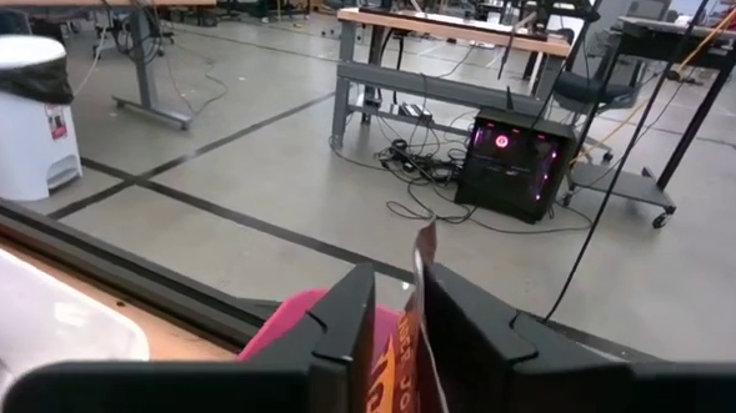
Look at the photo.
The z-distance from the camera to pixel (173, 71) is 358 cm.
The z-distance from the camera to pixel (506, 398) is 6 cm.
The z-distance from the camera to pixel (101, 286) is 24 cm.
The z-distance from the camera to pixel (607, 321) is 154 cm.
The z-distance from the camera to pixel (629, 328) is 153 cm.
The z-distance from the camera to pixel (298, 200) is 201 cm.
